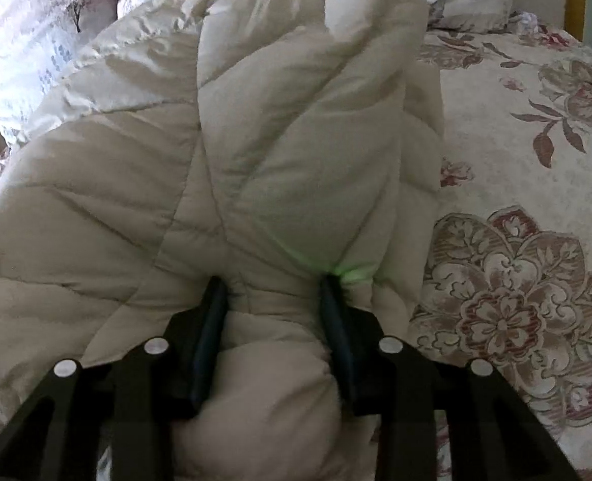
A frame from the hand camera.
> Depth-wise, the point at (x=337, y=91) or the point at (x=496, y=135): which comes first?
point at (x=337, y=91)
> What is the depth value of the point at (x=454, y=299) (cm)? Digits only.
12.5
> the point at (x=459, y=156) or the point at (x=338, y=431) nearer to camera
point at (x=338, y=431)
> What's the camera depth reading for the point at (x=455, y=334) (cm)? Digits only.
11.6
> How far is the point at (x=435, y=125) from me, looking through this camera (cm)? Digits only.
13.6
